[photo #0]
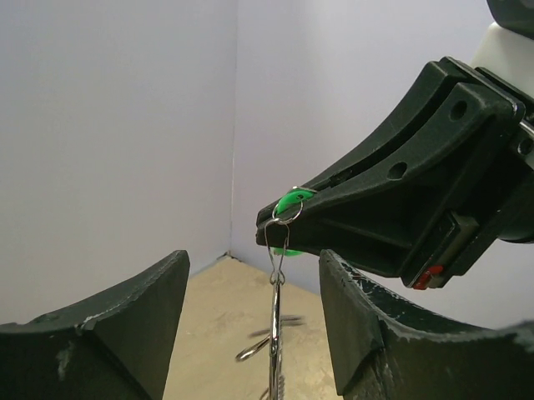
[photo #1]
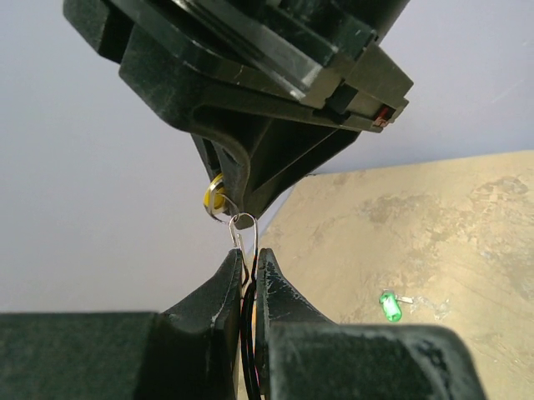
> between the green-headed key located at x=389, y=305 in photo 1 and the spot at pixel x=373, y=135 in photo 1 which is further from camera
Depth comparison of the green-headed key located at x=389, y=305 in photo 1 and the spot at pixel x=373, y=135 in photo 1: the farther is the spot at pixel x=373, y=135 in photo 1.
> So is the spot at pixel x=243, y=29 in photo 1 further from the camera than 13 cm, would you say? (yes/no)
no
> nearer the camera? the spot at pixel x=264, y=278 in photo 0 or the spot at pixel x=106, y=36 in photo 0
Depth-wise, of the spot at pixel x=264, y=278 in photo 0 and the spot at pixel x=106, y=36 in photo 0, the nearer is the spot at pixel x=106, y=36 in photo 0.
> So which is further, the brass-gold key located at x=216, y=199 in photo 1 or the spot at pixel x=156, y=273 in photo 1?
Comparing the spot at pixel x=156, y=273 in photo 1 and the brass-gold key located at x=216, y=199 in photo 1, the more distant object is the spot at pixel x=156, y=273 in photo 1.
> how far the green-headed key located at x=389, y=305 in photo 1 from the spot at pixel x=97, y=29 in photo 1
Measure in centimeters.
Measured in 3D, the distance from the green-headed key located at x=389, y=305 in photo 1 to the spot at pixel x=97, y=29 in photo 1 is 51.6 cm.
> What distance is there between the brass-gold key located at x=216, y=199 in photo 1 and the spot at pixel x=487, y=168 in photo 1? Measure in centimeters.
From the brass-gold key located at x=216, y=199 in photo 1 to the spot at pixel x=487, y=168 in photo 1 it is 63.2 cm.
